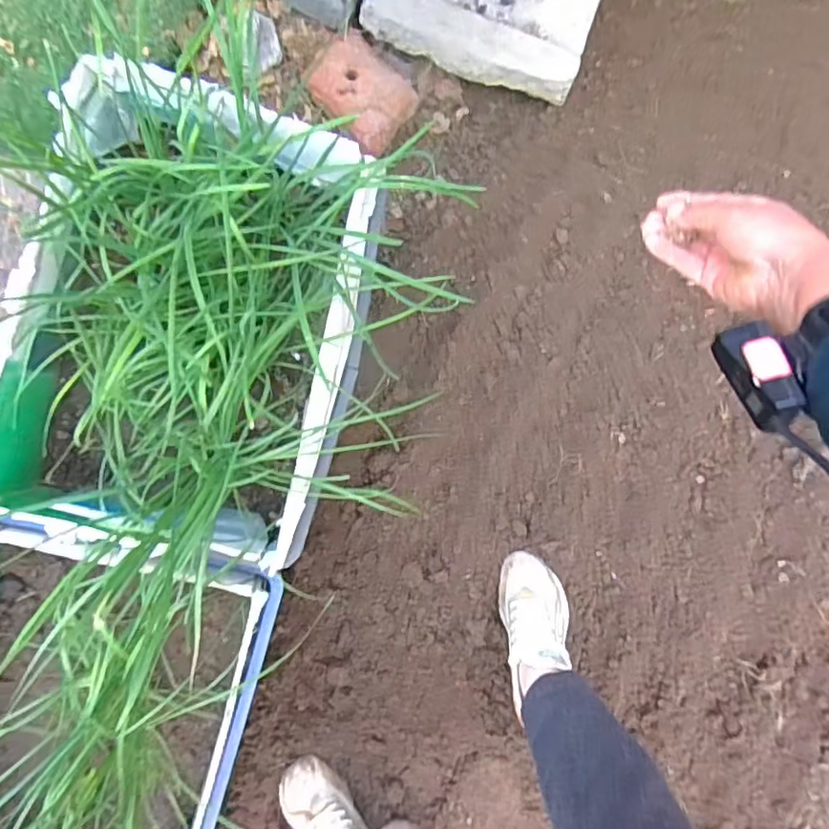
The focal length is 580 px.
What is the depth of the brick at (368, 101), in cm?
88.3
